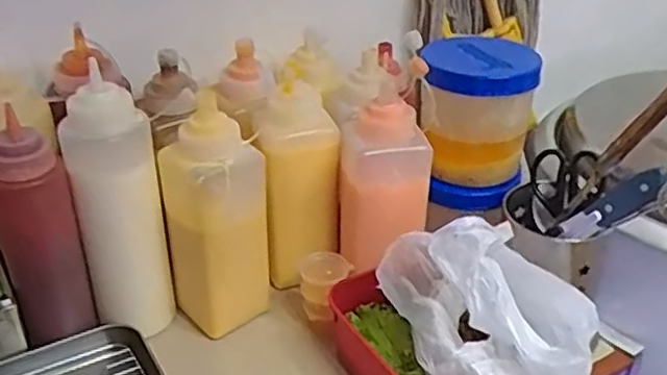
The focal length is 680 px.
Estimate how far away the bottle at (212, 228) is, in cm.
65.8
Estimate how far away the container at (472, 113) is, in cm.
68.9
